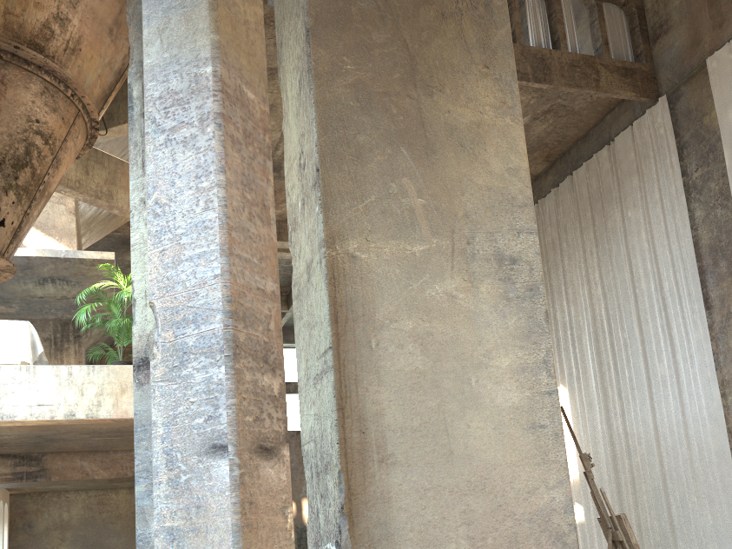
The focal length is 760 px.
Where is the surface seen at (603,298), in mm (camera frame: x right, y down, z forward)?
(4657, 473, 15014)

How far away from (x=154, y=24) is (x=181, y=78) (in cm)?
27

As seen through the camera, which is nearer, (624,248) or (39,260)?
(39,260)

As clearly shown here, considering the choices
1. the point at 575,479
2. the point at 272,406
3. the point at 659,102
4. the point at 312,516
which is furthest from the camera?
the point at 575,479

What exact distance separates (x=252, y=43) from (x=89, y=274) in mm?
10690

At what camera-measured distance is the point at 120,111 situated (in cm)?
787

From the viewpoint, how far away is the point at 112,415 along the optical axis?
9736 mm

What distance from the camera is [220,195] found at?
2490mm

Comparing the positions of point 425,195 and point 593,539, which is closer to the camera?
point 425,195

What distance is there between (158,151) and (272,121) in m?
12.6

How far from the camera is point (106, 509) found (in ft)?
78.3

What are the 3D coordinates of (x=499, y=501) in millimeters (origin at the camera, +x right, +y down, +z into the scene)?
(585, 987, 3226)

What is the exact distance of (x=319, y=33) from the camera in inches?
148

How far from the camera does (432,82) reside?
12.7ft

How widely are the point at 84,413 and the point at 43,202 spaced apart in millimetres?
4513

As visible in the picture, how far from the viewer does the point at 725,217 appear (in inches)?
489

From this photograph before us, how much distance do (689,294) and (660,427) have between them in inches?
93.9

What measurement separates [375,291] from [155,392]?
1.26m

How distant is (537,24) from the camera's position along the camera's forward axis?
14.3 metres

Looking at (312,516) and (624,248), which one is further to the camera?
(624,248)

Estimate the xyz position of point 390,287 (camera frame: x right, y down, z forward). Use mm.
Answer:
(108, 62, 3422)

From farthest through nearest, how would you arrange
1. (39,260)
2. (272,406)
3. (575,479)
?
(575,479), (39,260), (272,406)

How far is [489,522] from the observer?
318 centimetres
